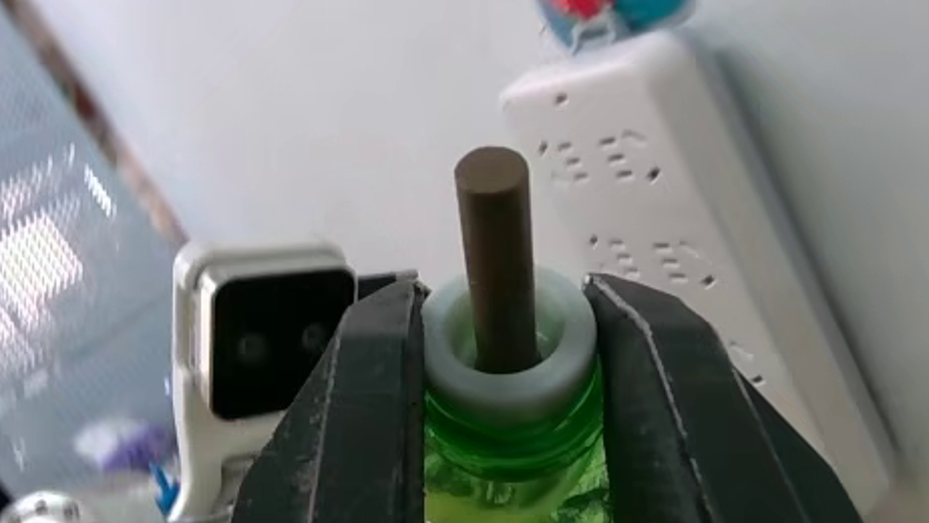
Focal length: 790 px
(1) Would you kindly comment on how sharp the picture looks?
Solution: The image is rather soft, and the background is noticeably blurry.
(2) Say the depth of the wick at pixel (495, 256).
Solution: About 82 millimetres.
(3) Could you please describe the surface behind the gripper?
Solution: It is a plain, pale surface with a white power strip resting on it.
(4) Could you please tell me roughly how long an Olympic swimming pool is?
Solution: 50 metres
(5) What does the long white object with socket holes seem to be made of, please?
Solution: Hard plastic
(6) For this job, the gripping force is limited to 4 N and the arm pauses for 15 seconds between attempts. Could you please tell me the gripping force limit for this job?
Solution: The gripping force is limited to 4 N.
